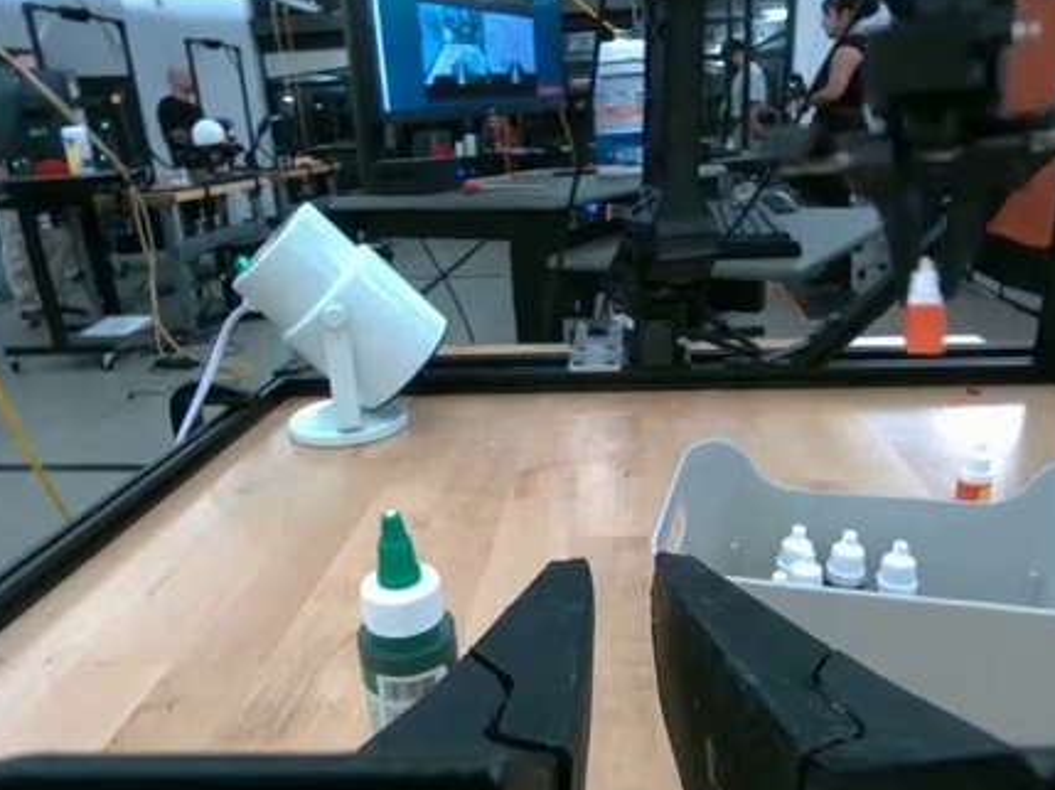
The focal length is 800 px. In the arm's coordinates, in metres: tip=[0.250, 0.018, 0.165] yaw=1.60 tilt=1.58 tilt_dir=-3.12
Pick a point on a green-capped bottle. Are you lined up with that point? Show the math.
Green-capped bottle: at (411, 628)
Where the gripper would land, going straight down: below the image
Offset right in the image ≈ -0.057 m
Offset up in the image ≈ 0.134 m
Image right, in the arm's axes = (cos(yaw), sin(yaw)) = (cos(1.60), sin(1.60)) = (-0.029, 1.000)
Image up, in the arm's axes = (-sin(yaw), cos(yaw)) = (-1.000, -0.029)
Move = offset right × image right + offset up × image up = -0.057 × (-0.029, 1.000) + 0.134 × (-1.000, -0.029) = (-0.132, -0.061) m
Goal = tip + move = (0.250, 0.018) + (-0.132, -0.061) = (0.118, -0.043) m
Length of the move = √((-0.132)² + (-0.061)²) = 0.145 m
Lined up (within 0.02 m)? 0.145 ≥ 0.02, so no
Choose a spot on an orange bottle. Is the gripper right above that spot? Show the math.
Orange bottle: at (923, 296)
Where the gripper would land, going straight down: below the image
Offset right in the image ≈ 0.191 m
Offset up in the image ≈ 0.323 m
Image right, in the arm's axes = (cos(yaw), sin(yaw)) = (cos(1.60), sin(1.60)) = (-0.029, 1.000)
Image up, in the arm's axes = (-sin(yaw), cos(yaw)) = (-1.000, -0.029)
Move = offset right × image right + offset up × image up = 0.191 × (-0.029, 1.000) + 0.323 × (-1.000, -0.029) = (-0.329, 0.182) m
Goal = tip + move = (0.250, 0.018) + (-0.329, 0.182) = (-0.079, 0.200) m
Length of the move = √((-0.329)² + 0.182²) = 0.376 m
Lined up (within 0.02 m)? 0.376 ≥ 0.02, so no
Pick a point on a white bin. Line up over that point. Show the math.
White bin: at (1034, 641)
Where the gripper would land, going straight down: below the image
Offset right in the image ≈ 0.153 m
Offset up in the image ≈ 0.134 m
Image right, in the arm's axes = (cos(yaw), sin(yaw)) = (cos(1.60), sin(1.60)) = (-0.029, 1.000)
Image up, in the arm's axes = (-sin(yaw), cos(yaw)) = (-1.000, -0.029)
Move = offset right × image right + offset up × image up = 0.153 × (-0.029, 1.000) + 0.134 × (-1.000, -0.029) = (-0.138, 0.149) m
Goal = tip + move = (0.250, 0.018) + (-0.138, 0.149) = (0.112, 0.167) m
Length of the move = √((-0.138)² + 0.149²) = 0.203 m
Lined up already (within 0.02 m)? 0.203 ≥ 0.02, so no
